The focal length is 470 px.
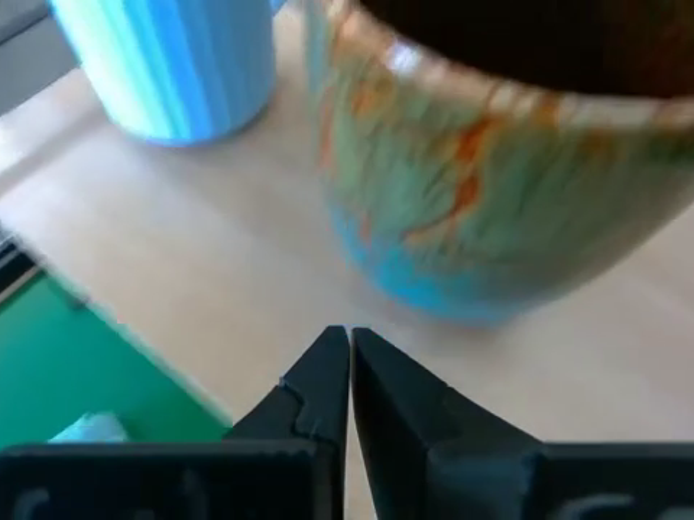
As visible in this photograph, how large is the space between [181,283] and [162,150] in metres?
0.074

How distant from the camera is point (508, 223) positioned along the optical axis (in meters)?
0.095

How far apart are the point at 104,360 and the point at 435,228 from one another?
311 mm

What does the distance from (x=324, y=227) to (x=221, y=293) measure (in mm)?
51

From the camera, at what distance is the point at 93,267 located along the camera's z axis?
0.187 metres

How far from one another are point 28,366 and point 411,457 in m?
0.359

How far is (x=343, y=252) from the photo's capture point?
19.5 cm

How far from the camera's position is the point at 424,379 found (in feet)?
0.257

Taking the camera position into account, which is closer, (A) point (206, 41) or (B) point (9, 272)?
(A) point (206, 41)

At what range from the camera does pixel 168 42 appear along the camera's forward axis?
0.163m

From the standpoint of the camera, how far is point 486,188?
8.8cm

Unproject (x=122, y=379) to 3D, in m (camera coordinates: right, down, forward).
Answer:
(-0.163, 0.086, 0.323)

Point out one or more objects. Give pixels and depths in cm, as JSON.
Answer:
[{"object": "brown mug", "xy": [519, 161], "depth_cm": 8.0}]

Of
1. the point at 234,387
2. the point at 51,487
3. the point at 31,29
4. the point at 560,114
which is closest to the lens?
the point at 51,487

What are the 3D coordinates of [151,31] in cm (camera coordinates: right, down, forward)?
(-6.8, -8.0, 15.8)

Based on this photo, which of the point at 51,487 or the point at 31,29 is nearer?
the point at 51,487

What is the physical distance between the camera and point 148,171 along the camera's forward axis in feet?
0.697

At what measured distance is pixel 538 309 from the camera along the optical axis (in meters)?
0.185
